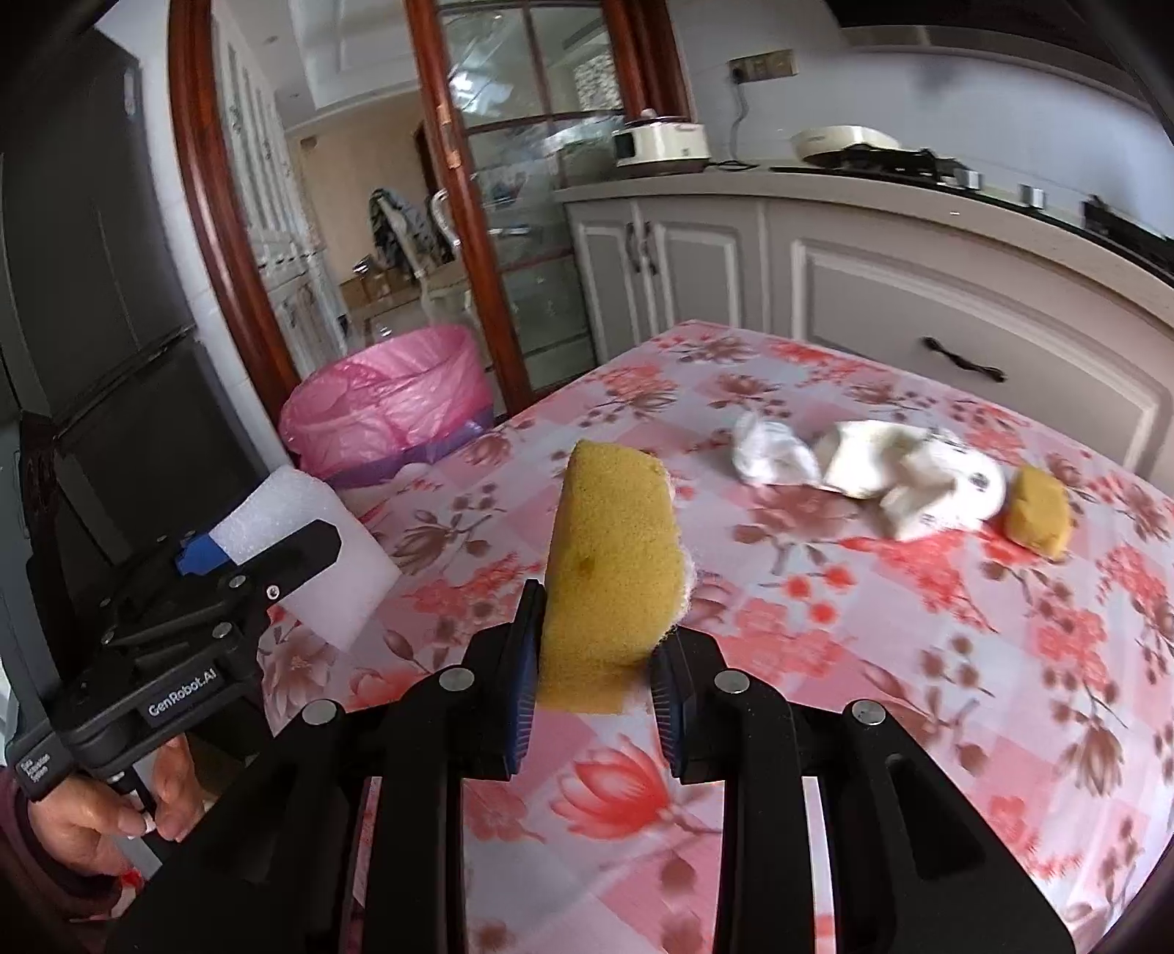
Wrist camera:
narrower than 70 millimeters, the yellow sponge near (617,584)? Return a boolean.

true

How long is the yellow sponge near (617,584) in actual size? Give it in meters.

about 0.069 meters

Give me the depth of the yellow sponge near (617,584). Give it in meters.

about 0.094 meters

